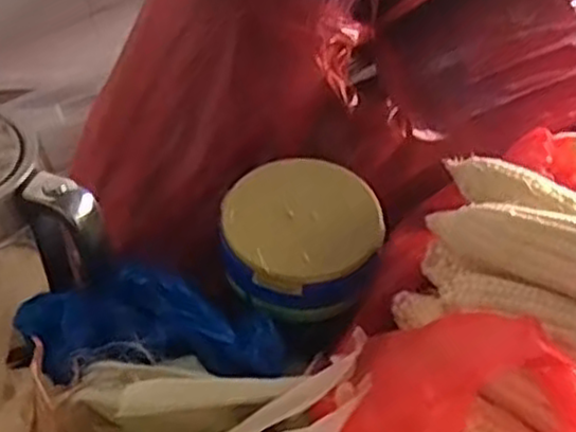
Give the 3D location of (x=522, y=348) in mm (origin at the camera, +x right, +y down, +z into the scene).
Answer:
(139, 79, 474)

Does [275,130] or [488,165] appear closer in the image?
[488,165]

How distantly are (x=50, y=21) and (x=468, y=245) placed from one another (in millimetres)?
824

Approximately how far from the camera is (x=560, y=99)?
713mm

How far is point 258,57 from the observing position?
2.200 feet

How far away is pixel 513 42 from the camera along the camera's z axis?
0.697 meters

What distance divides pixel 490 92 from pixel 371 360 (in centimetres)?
29.1

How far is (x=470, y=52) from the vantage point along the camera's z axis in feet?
2.359

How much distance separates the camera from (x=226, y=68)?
2.260 feet

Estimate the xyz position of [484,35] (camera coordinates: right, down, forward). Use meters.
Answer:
(0.176, -0.162, 0.716)

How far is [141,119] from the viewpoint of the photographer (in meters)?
0.744

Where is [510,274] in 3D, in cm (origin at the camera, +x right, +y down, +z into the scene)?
(14.9, 3.9, 53.5)

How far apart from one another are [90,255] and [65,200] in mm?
52

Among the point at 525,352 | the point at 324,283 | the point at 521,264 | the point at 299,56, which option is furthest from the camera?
the point at 299,56

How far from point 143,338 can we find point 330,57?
286 millimetres

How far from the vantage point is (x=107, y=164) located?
2.486ft

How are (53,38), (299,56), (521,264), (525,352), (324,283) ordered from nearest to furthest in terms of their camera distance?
(525,352) < (521,264) < (324,283) < (299,56) < (53,38)

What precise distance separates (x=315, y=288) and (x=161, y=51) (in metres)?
0.296

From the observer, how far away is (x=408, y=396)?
501 millimetres

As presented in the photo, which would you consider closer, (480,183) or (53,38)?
(480,183)

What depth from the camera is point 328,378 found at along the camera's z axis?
0.544 metres

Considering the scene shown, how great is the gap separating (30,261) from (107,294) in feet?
0.378

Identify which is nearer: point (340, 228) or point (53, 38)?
point (340, 228)
